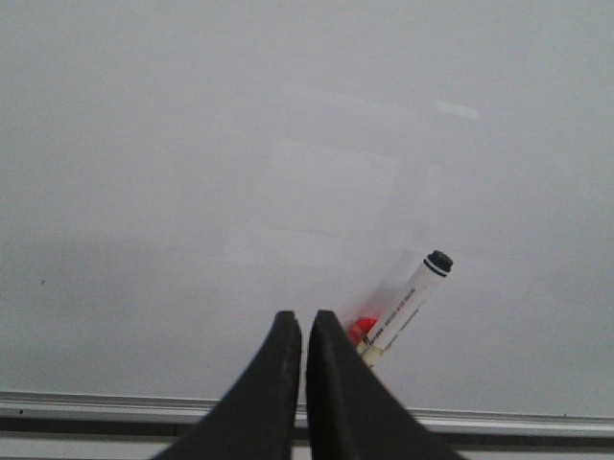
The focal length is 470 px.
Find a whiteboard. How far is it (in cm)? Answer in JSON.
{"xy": [218, 165], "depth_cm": 24.4}
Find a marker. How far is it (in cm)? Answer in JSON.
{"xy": [434, 268], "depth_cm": 25.7}
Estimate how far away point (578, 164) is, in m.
0.271
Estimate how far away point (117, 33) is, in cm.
21.1
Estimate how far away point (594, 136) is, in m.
0.265
